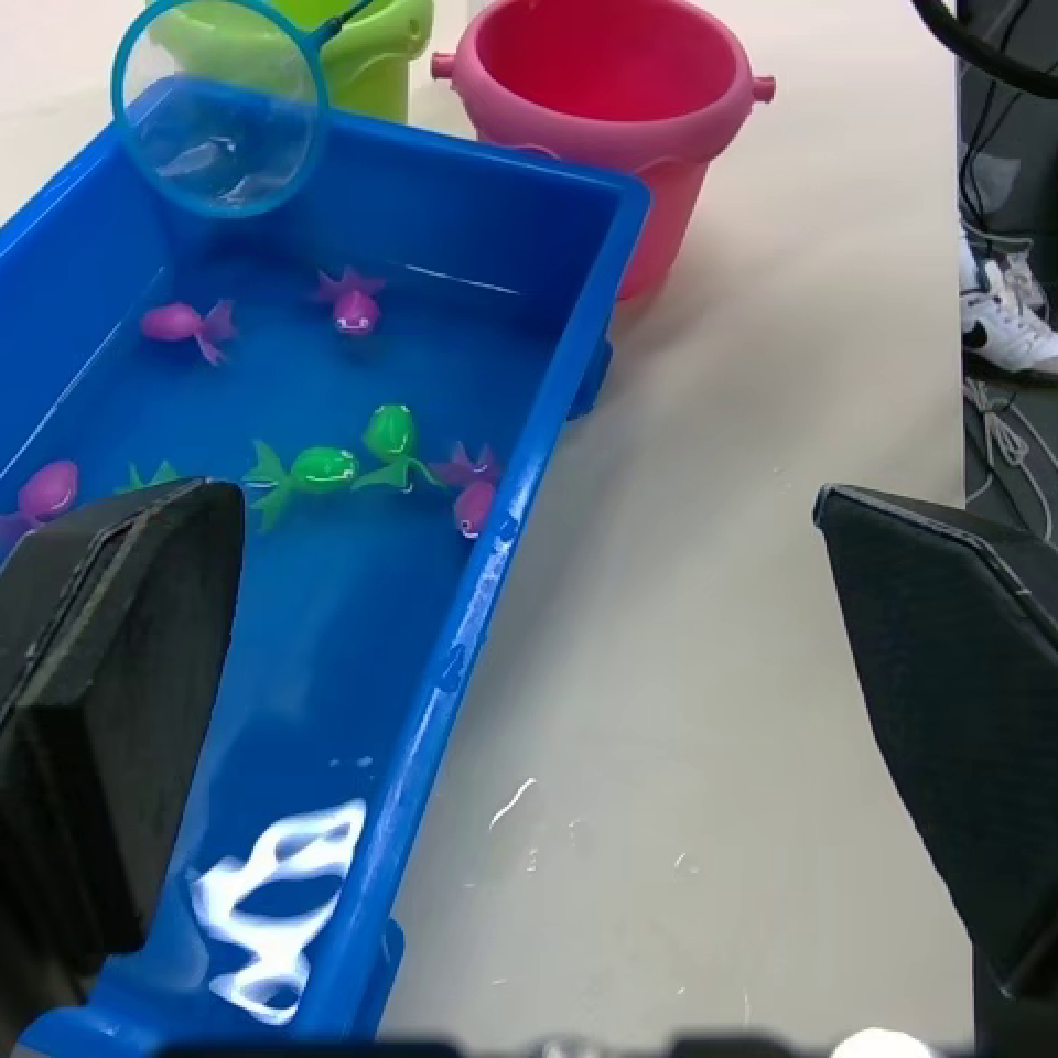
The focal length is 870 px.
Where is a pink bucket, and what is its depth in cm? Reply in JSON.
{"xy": [631, 87], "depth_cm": 39.3}
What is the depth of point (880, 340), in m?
0.396
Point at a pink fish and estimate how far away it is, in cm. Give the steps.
Position in the image: (175, 320)
Edge pixels: (146, 336), (234, 332)
Size in pixels = √((234 − 146)² + (336 − 332)²) = 88 px
Physical size ≈ 3.3 cm
Depth = focal length × physical size ÷ size in pixels = 870 × 3.3 ÷ 88 = 32.6 cm
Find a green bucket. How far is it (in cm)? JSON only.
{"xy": [210, 38], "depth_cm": 33.7}
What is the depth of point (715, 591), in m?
0.309
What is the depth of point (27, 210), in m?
0.282
